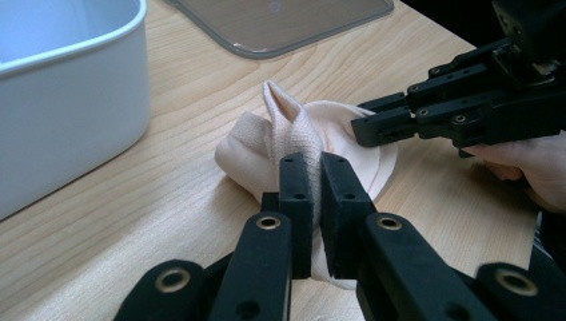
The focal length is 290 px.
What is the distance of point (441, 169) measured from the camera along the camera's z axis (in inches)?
9.43

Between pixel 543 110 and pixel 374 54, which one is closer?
pixel 543 110

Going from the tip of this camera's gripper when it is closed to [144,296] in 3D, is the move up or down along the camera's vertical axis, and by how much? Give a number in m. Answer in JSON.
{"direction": "down", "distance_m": 0.016}

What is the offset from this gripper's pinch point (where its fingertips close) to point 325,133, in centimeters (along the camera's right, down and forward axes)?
(2.0, -2.7, 8.9)

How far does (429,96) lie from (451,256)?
0.108 metres

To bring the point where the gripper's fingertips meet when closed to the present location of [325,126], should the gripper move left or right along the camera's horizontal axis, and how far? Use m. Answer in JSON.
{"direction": "right", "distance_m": 0.020}

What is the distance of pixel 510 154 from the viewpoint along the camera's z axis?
17.4cm

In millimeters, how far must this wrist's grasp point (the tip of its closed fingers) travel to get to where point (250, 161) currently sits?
29

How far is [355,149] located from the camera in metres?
0.207

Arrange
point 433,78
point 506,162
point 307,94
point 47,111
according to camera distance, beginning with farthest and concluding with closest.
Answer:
point 307,94 → point 433,78 → point 506,162 → point 47,111

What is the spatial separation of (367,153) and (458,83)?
0.241 feet

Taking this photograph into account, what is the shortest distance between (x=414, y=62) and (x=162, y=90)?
0.285 m

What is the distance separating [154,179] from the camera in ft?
0.547

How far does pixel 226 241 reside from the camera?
0.514 ft

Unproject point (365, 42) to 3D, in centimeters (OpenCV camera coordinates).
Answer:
(9.6, -13.9, 33.9)

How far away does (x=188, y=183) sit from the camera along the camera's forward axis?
171 mm

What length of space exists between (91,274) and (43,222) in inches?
1.43

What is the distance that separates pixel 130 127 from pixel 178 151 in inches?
1.25

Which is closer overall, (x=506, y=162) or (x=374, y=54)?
(x=506, y=162)

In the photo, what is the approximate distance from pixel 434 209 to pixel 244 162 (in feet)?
0.510

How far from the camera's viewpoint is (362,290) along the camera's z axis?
7.1cm

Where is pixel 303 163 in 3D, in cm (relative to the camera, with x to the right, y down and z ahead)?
(0.7, 0.1, 9.5)

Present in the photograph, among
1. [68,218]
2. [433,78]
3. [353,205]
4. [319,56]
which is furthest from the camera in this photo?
[319,56]

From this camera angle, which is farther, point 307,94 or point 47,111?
point 307,94

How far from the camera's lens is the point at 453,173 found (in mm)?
241

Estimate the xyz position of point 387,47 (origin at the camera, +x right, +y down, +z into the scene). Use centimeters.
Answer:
(12.5, -13.6, 34.6)

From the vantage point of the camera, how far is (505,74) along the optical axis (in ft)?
0.558
